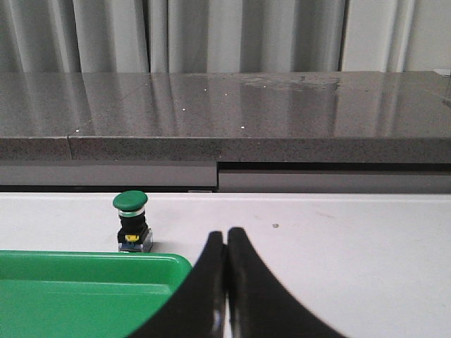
To center the green tray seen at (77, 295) on the tool axis, the gripper moves 154 millimetres left and 185 millimetres down.
Horizontally, the green button is offset from the gripper to the left.
Moving straight along its axis, the tool tip reaches the level of the green tray after 190 millimetres.
